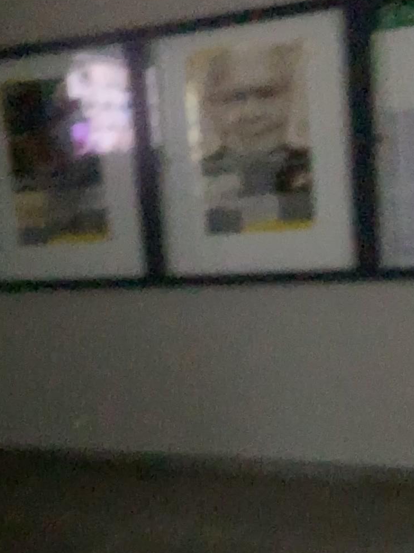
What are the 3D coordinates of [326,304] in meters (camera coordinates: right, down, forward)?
(0.50, 0.12, 3.87)

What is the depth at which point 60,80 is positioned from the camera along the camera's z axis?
414cm

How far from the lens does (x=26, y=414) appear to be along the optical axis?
4.51 m

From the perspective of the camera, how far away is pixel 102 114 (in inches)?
161

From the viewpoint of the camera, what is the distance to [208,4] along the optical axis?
3.85m

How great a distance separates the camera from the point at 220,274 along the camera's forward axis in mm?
4026

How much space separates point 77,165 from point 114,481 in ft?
4.79

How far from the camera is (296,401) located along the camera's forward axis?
3.98 metres

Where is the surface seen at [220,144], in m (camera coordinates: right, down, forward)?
(0.06, -0.57, 3.94)

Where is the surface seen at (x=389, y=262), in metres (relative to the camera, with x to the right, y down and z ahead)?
(0.74, -0.06, 3.75)

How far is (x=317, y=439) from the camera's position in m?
3.97

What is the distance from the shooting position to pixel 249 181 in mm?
3912

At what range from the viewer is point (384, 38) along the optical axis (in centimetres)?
360
